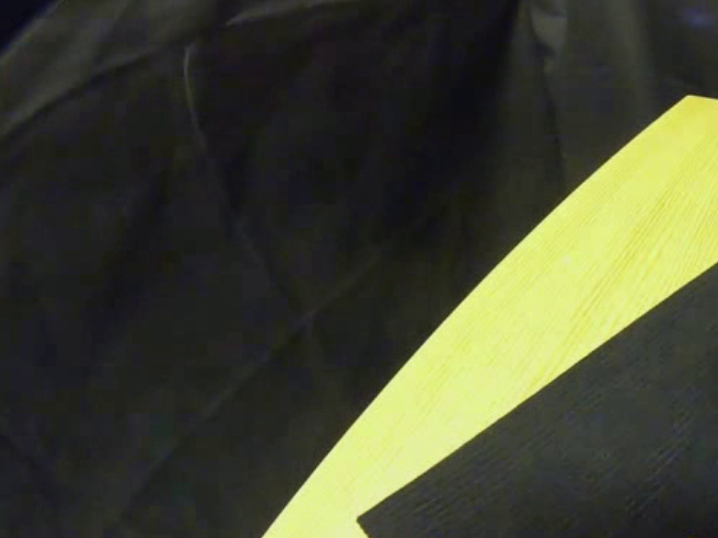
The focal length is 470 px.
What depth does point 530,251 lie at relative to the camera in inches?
9.50

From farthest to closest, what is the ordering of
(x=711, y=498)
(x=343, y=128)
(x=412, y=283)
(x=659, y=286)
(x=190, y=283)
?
1. (x=412, y=283)
2. (x=343, y=128)
3. (x=190, y=283)
4. (x=659, y=286)
5. (x=711, y=498)

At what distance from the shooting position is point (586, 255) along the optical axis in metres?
0.222

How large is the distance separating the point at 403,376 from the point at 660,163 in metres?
0.279

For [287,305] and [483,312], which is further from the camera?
[287,305]

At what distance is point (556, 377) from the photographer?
0.160 meters

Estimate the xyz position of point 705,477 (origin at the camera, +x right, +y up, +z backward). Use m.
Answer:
(0.105, -0.075, -0.099)

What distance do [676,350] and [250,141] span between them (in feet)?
1.266

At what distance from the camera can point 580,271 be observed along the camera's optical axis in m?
0.212

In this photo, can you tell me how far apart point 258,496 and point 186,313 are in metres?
0.237

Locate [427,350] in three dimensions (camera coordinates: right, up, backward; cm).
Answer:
(3.0, -4.1, -20.3)

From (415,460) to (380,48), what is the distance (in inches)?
18.82

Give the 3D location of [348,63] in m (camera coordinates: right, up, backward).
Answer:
(-0.037, 0.244, -0.450)

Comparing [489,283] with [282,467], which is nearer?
[489,283]

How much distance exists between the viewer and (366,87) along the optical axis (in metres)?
0.472

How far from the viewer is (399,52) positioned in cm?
49.0

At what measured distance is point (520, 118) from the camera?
27.01 inches

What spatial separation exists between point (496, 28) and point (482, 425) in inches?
25.94

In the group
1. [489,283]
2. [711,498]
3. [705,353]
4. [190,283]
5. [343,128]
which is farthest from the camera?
[343,128]

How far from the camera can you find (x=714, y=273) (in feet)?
0.574

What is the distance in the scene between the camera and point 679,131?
35.5 cm

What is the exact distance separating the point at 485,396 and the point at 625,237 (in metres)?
0.140

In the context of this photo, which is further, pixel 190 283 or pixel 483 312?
pixel 190 283
